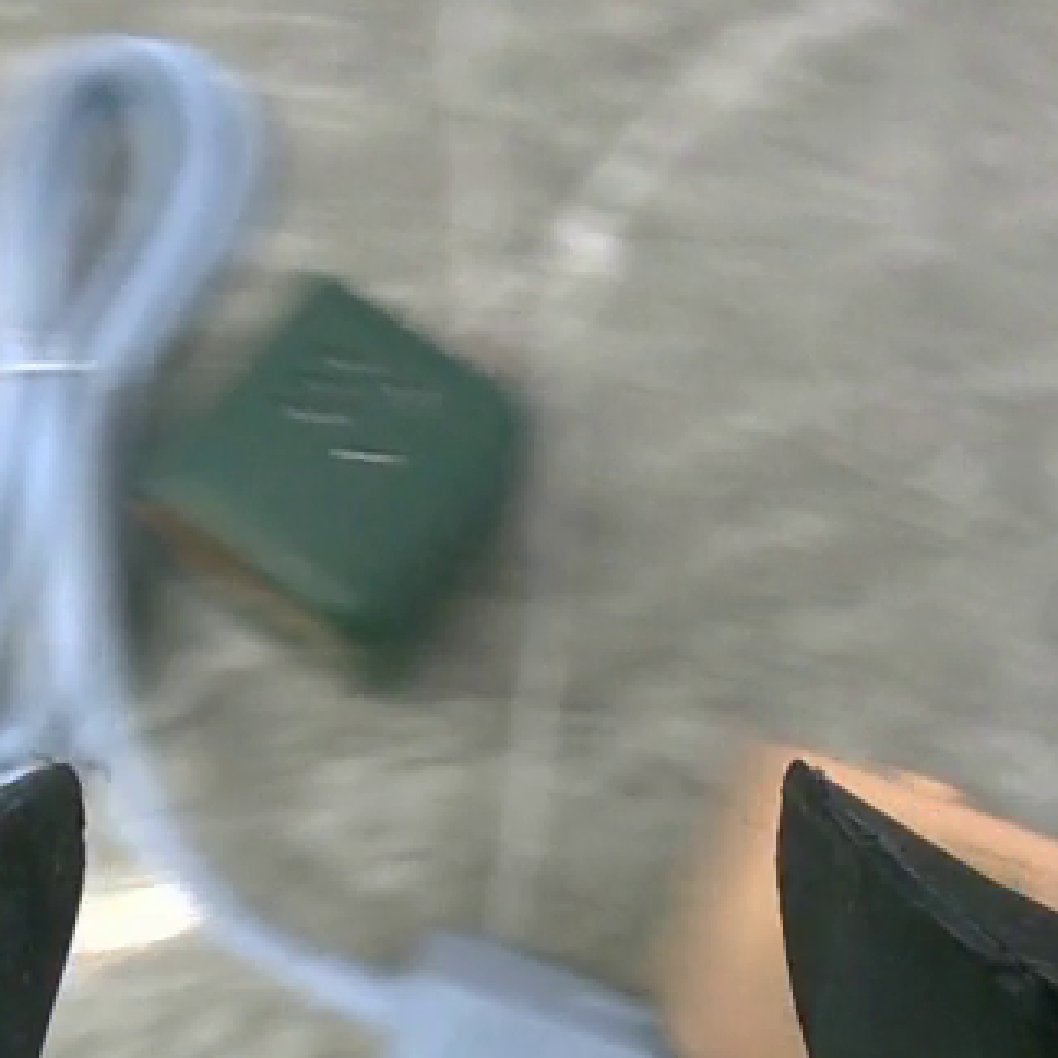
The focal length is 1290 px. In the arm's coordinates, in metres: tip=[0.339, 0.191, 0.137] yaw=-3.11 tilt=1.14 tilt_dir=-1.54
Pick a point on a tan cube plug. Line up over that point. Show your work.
Tan cube plug: pixel (728, 1020)
Going straight down, the gripper lands at: (443, 888)
Gap right in the image ~ 0.049 m
Gap up in the image ~ -0.026 m
Image right, in the arm's axes = (cos(yaw), sin(yaw)) = (cos(-3.11), sin(-3.11)) = (-1.000, -0.032)
Image up, in the arm's axes = (-sin(yaw), cos(yaw)) = (0.032, -1.000)
Move = gap right * image right + gap up * image up = 0.049 * (-1.000, -0.032) + (-0.026) * (0.032, -1.000) = (-0.050, 0.024) m
New position = tip + move = (0.339, 0.191) + (-0.050, 0.024) = (0.289, 0.215) m
Length of the move = sqrt((-0.050)**2 + 0.024**2) = 0.055 m
Lined up before the move (within 0.02 m)? 0.055 >= 0.02, so no
